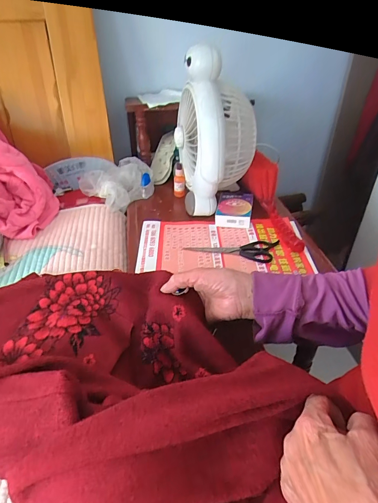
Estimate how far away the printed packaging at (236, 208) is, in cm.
67.1
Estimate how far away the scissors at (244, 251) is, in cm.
58.1
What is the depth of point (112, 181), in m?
0.720
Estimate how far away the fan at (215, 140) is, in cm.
63.5
